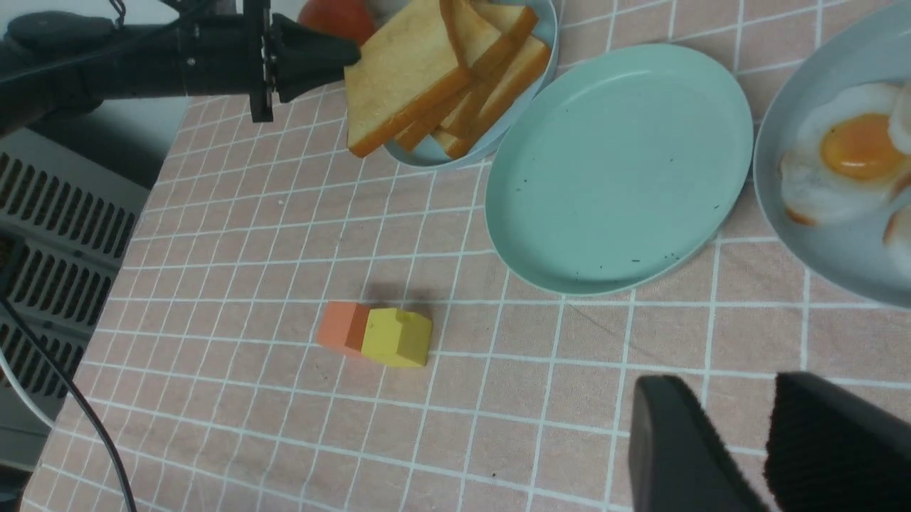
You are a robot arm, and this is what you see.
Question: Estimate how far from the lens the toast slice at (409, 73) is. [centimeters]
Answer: 50.8 cm

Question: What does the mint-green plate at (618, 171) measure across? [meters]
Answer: 0.187 m

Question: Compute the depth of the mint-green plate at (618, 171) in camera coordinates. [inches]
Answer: 17.3 in

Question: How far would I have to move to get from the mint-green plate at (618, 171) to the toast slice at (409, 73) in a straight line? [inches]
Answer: 7.3 in

